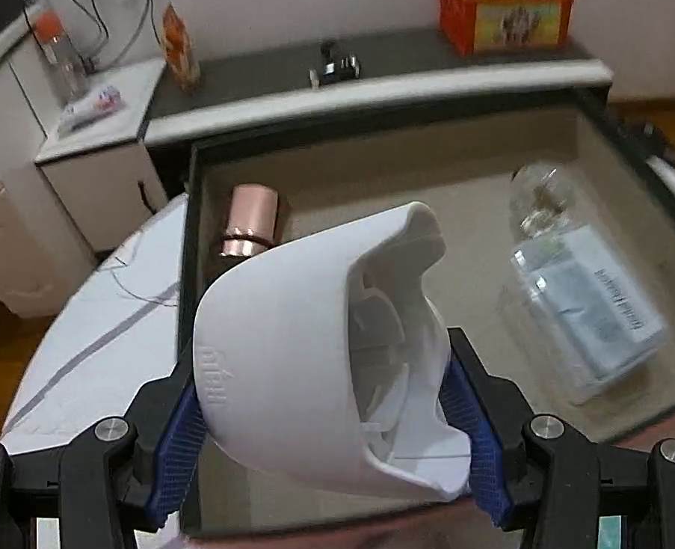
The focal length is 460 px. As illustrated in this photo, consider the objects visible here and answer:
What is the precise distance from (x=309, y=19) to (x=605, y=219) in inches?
43.80

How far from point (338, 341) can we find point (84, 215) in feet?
4.05

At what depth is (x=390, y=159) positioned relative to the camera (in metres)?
0.31

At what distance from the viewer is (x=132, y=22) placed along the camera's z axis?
104.2 cm

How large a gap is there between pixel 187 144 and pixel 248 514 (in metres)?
0.94

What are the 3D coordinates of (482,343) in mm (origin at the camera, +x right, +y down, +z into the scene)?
(78, 38, 238)

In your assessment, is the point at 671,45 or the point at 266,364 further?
the point at 671,45

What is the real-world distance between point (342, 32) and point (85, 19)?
2.454 feet

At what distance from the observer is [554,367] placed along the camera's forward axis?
21.5 cm

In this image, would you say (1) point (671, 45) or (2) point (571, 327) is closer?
(2) point (571, 327)

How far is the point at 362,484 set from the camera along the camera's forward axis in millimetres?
80

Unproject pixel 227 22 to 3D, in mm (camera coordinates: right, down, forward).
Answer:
(-302, -685, 1105)

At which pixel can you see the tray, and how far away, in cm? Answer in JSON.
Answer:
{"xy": [670, 214], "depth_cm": 22.1}

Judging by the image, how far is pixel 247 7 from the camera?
1080 mm

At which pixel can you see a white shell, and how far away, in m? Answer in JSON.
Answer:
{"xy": [321, 363], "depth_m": 0.071}

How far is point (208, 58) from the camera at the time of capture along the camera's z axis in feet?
3.88

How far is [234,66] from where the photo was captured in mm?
1126

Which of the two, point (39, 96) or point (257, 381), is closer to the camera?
point (257, 381)

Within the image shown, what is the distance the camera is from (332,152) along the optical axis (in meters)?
0.30
